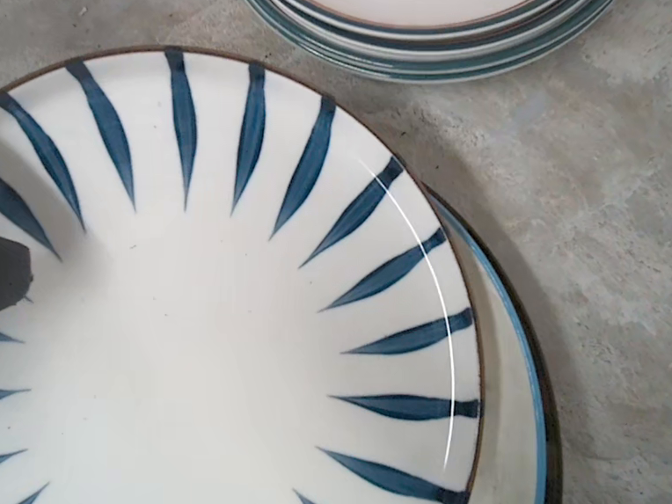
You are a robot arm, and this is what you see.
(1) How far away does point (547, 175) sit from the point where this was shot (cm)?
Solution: 25.8 centimetres.
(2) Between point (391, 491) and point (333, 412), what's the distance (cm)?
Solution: 3.0 centimetres.
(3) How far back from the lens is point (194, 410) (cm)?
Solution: 21.0 centimetres.
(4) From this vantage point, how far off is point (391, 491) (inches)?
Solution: 7.9 inches.
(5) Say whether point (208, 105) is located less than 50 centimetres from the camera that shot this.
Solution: Yep.
